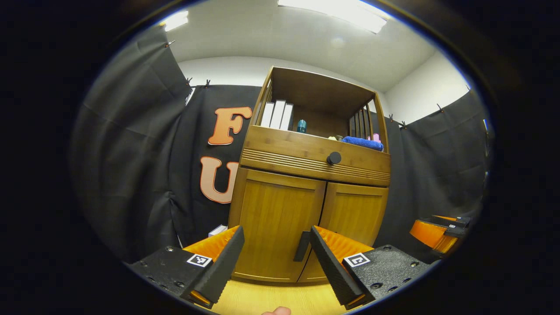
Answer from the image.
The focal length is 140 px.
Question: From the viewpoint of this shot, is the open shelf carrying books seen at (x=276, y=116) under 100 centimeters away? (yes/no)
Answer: Yes.

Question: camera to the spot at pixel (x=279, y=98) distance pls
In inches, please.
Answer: About 30.1 inches.

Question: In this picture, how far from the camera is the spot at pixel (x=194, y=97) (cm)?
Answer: About 84.0 centimeters.

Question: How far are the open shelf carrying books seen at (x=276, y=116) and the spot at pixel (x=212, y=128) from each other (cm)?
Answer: About 48.1 centimeters.

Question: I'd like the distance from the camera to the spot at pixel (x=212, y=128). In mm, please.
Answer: About 776 millimeters.

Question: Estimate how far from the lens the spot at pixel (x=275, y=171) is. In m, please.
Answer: About 0.389 meters.

